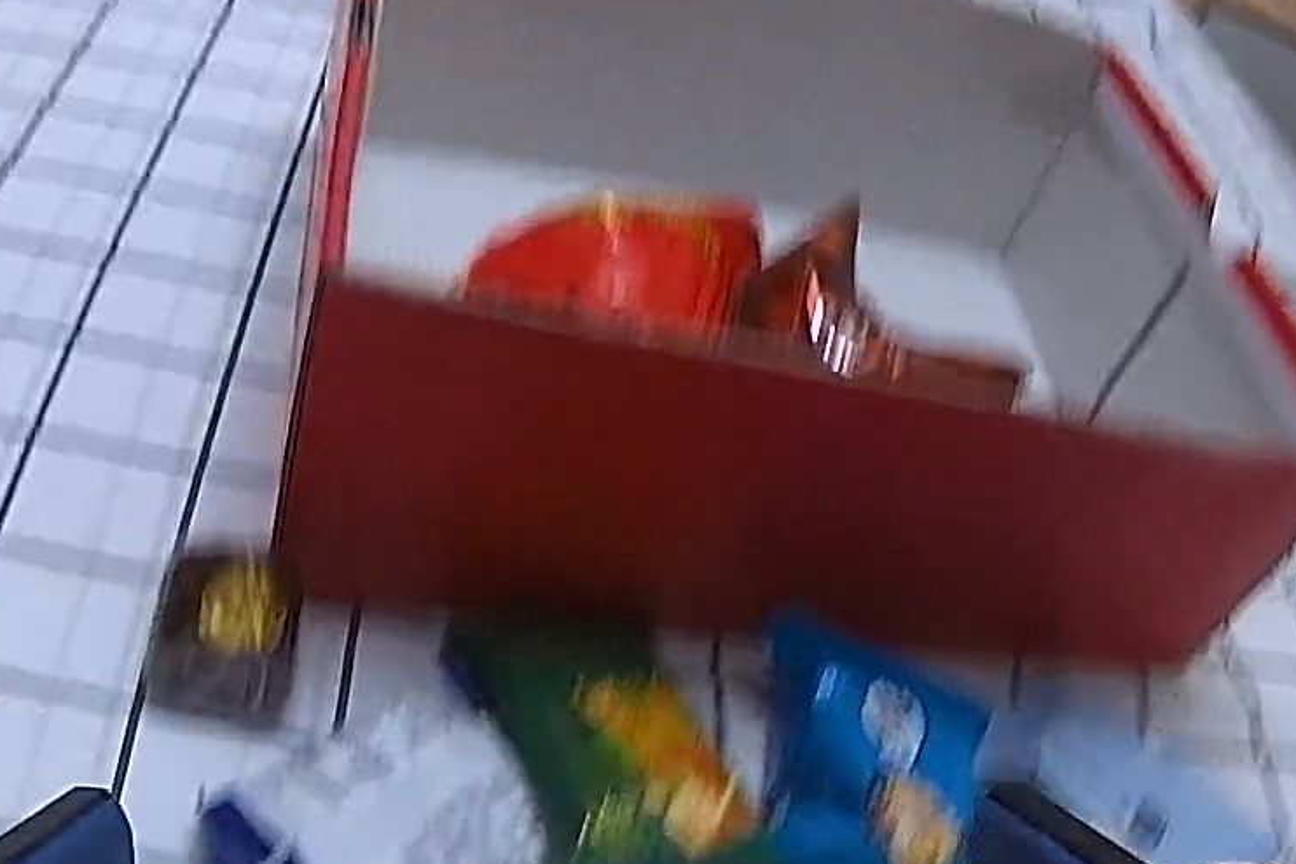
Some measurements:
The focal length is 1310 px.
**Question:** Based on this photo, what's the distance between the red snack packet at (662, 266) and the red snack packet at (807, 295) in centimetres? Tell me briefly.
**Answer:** About 5.3 centimeters, straight-line.

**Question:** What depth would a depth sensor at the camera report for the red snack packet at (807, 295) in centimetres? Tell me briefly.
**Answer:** 36.1 centimeters or so.

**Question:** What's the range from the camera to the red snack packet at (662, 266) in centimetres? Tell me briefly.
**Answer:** Maybe 33.1 centimeters.

